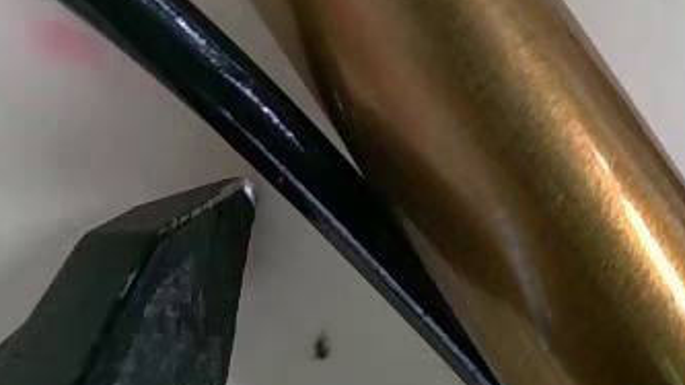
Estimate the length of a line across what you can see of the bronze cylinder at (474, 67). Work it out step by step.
Actual size ≈ 2.7 cm
Endpoints: (353, 151), (563, 6)
Size in the image = sqrt((563 - 353)^2 + (151 - 6)^2) = 255 px
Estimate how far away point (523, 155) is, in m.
0.079
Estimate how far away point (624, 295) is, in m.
0.076
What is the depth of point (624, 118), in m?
0.084
